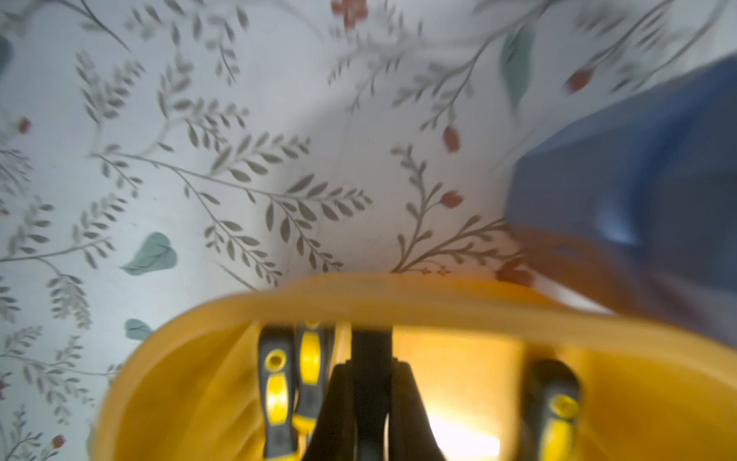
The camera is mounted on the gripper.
1. In this picture, how far from the camera is the point at (469, 230)?
110 mm
2. I'd like to know how much farther the point at (198, 299) is than the point at (389, 59) from where the camera is.
22 mm
3. Say the depth of the point at (108, 172).
127 mm
4. Which has the lower depth value, the point at (173, 306) or the boxed files at (277, 391)?
the boxed files at (277, 391)
5. What distance separates the point at (108, 172) from the boxed files at (277, 391)?
128 mm
6. Depth estimate for the point at (61, 25), please.
121 mm
